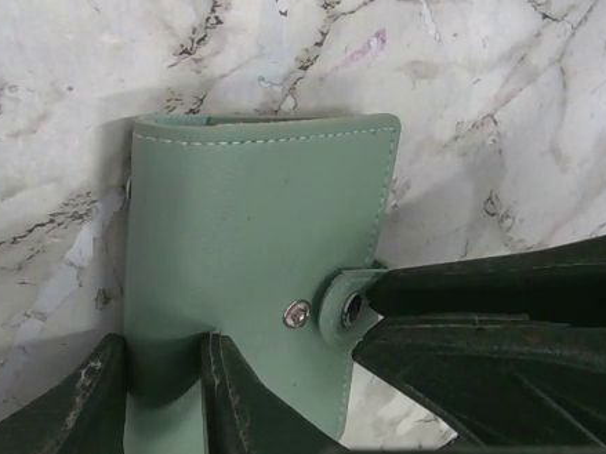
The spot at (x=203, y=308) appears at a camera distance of 0.14 m.
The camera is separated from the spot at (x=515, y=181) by 0.26 m.
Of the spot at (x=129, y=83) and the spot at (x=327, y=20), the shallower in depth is the spot at (x=129, y=83).
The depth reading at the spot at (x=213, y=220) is 0.13 m.
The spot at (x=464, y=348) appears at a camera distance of 0.14 m.
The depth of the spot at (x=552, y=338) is 0.14 m.
